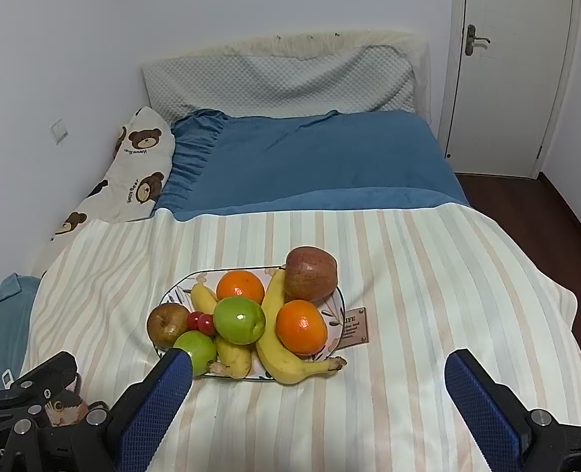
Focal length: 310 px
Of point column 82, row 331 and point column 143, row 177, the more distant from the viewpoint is point column 143, row 177.
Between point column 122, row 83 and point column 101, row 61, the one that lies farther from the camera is point column 122, row 83.
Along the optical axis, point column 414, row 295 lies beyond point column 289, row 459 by 9.0 cm.
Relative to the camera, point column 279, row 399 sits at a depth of 29.4 cm.
